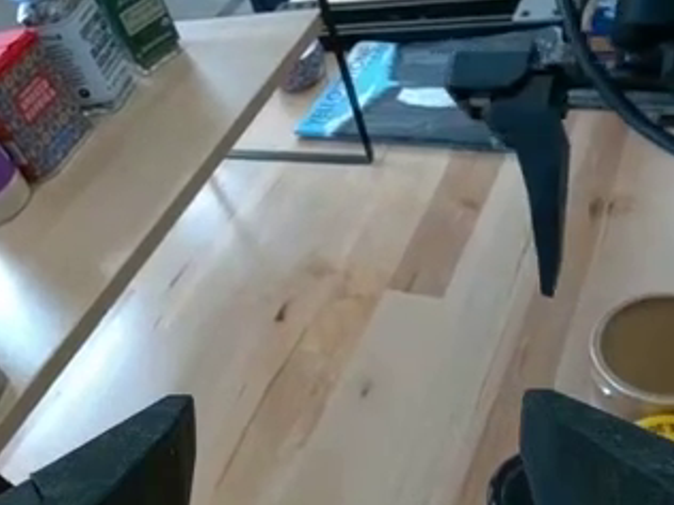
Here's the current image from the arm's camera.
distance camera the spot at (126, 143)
469 millimetres.
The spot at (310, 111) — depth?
705 millimetres.
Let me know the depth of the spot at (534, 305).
469 millimetres.
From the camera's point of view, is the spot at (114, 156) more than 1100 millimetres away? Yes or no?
No.
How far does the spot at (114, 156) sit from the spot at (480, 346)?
274 millimetres.
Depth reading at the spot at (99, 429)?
488 millimetres.
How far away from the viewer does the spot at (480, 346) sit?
455 millimetres.
